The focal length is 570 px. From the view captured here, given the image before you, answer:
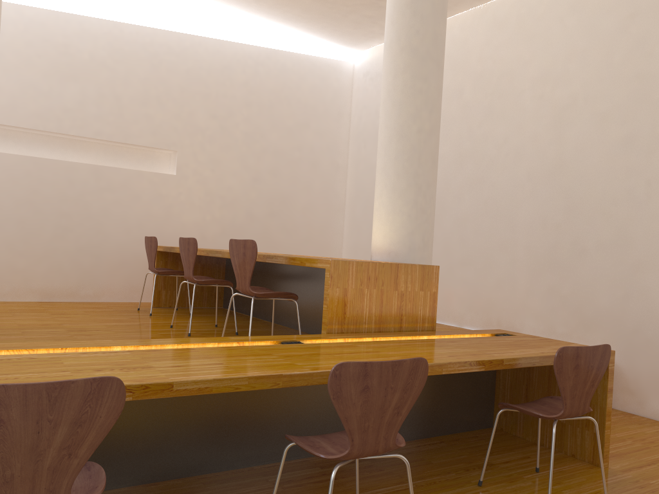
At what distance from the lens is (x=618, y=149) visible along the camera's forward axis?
4.32 m

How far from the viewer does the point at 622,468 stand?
295cm

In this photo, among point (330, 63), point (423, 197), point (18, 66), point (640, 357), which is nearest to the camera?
point (423, 197)

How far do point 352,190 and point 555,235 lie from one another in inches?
120

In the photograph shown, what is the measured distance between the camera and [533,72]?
5.02 m

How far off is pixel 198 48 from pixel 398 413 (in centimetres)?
546

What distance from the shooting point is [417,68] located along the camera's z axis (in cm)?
381

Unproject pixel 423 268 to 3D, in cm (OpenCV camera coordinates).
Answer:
(54, 12, 327)

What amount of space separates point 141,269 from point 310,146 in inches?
99.5

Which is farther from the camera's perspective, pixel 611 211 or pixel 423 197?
pixel 611 211

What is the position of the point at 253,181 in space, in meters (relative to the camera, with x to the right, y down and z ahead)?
(-0.89, -0.76, 6.67)

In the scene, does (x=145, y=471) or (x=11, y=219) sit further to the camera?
(x=11, y=219)

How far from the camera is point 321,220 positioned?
7.19 meters

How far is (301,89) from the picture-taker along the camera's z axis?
6.99m

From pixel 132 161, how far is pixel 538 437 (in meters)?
4.95

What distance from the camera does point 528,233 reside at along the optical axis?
4959 mm

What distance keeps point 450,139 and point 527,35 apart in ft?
3.94

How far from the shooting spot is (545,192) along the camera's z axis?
15.9ft

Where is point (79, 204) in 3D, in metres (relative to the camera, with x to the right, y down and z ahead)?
(-2.48, -0.42, 5.66)

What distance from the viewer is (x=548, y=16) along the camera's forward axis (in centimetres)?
492

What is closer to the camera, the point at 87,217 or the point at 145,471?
the point at 145,471

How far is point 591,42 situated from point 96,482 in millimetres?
4679

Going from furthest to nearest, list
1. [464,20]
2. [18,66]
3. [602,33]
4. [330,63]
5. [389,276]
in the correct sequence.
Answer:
1. [330,63]
2. [464,20]
3. [18,66]
4. [602,33]
5. [389,276]
